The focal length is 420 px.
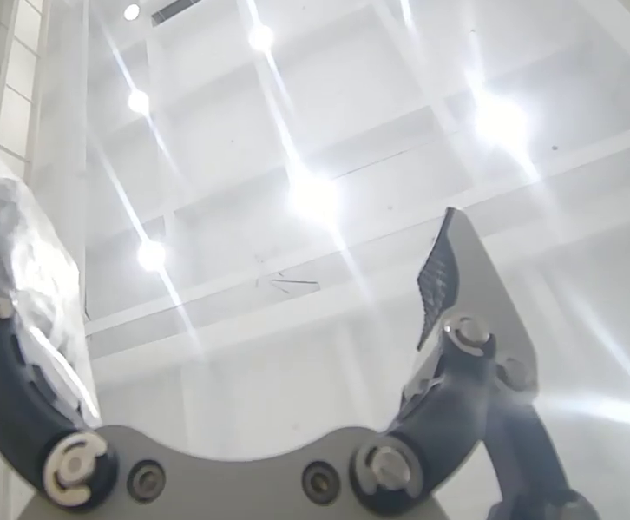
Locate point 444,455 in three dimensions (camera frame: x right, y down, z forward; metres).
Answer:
(0.020, 0.030, 0.075)

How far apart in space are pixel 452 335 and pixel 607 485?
3563mm

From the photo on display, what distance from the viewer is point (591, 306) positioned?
10.446 ft

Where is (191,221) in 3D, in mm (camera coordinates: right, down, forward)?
(-1419, -428, 4714)

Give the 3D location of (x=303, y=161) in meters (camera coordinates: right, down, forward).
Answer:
(-0.108, -1.078, 4.519)

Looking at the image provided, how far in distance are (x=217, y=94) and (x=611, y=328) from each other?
4326 mm

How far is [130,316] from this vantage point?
15.298 ft

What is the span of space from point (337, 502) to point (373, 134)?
14.998ft

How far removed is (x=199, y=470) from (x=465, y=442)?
0.143 ft

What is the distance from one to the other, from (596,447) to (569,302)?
35.74 inches

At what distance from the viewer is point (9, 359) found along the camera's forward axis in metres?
0.070

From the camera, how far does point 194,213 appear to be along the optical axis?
4.705 m

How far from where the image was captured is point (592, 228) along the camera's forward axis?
129.96 inches

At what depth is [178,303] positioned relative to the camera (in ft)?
15.024

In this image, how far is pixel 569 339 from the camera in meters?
3.182

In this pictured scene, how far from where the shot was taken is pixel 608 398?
3028mm

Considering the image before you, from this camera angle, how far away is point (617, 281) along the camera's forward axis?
3171 millimetres
